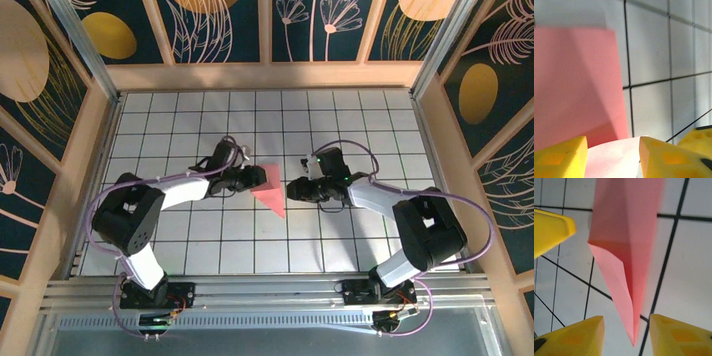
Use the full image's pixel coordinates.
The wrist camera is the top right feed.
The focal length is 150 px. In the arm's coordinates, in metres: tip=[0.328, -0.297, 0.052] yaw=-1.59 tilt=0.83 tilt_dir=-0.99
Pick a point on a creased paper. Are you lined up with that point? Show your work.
Creased paper: at (567, 82)
Spot straight below the gripper: (575, 126)
Error right in the image ≈ -0.008 m
Error up in the image ≈ 0.040 m
Image right, in the arm's axes = (cos(yaw), sin(yaw)) = (cos(-1.59), sin(-1.59)) = (-0.019, -1.000)
Image up, in the arm's axes = (-sin(yaw), cos(yaw)) = (1.000, -0.019)
Move = error right * image right + error up * image up = -0.008 * (-0.019, -1.000) + 0.040 * (1.000, -0.019) = (0.040, 0.007) m
New position = tip + move = (0.328, -0.297) + (0.040, 0.007) = (0.368, -0.290) m
Length of the move = sqrt(0.040^2 + 0.007^2) = 0.041 m
Lined up (within 0.02 m)? 0.041 >= 0.02, so no
